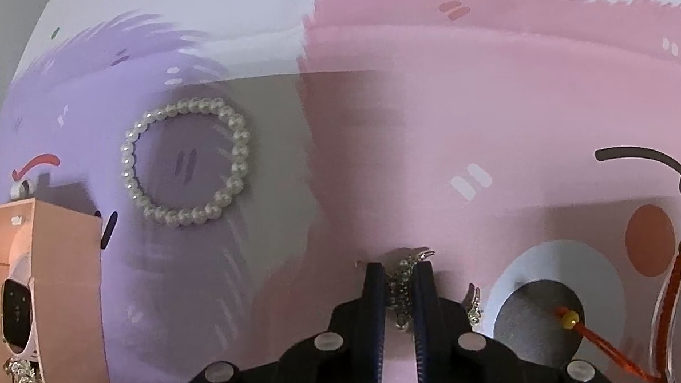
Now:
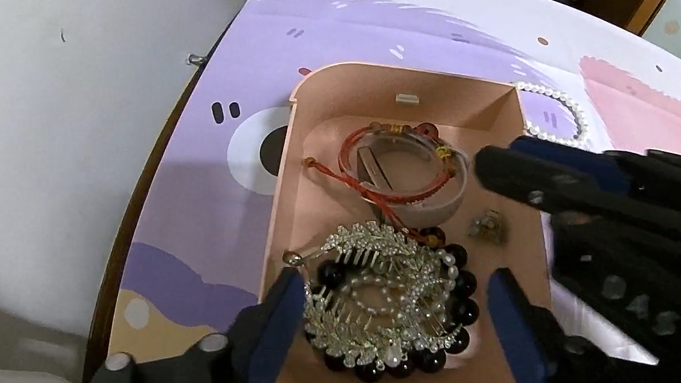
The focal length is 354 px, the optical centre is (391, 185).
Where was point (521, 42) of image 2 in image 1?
[210, 10]
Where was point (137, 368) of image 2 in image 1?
on the gripper
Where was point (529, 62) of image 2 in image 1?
[199, 50]
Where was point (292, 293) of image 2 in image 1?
on the gripper
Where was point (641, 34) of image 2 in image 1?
out of view
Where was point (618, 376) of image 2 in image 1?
on the gripper
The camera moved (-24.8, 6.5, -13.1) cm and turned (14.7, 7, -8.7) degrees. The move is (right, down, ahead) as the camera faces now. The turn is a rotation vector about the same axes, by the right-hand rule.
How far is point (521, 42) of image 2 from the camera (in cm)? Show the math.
Match in image 1: (210, 10)
Lens distortion: too large to triangulate
Depth ≈ 31.4 cm
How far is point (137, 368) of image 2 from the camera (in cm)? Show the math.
Match in image 1: it moves with the camera, so can't triangulate
Depth ≈ 6.1 cm
